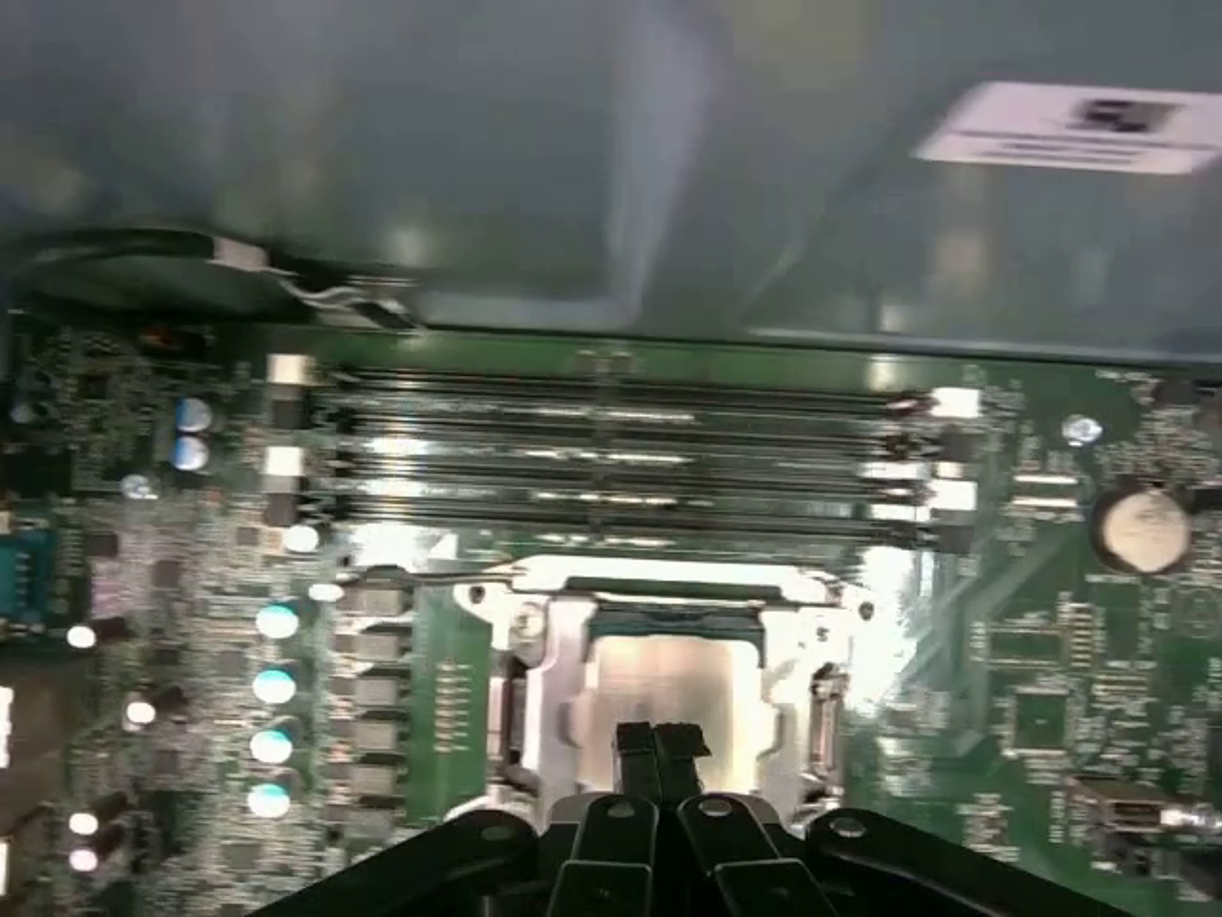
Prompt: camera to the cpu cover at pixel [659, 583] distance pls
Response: approx. 7.1 inches

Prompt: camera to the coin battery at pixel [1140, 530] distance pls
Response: approx. 7.1 inches

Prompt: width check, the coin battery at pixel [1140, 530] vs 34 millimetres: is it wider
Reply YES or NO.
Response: NO

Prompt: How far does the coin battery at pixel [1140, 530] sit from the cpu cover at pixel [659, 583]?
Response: approx. 4.6 inches

